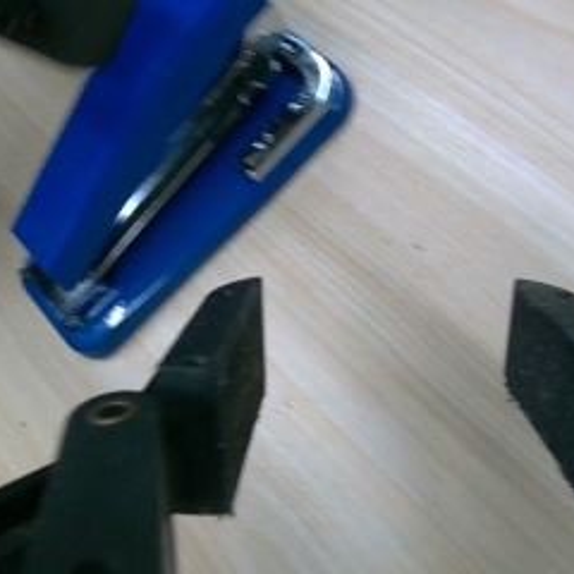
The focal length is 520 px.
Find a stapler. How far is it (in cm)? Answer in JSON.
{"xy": [175, 187], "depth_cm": 17.6}
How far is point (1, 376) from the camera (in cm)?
19.4
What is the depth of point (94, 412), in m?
0.07
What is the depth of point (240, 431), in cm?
8.1
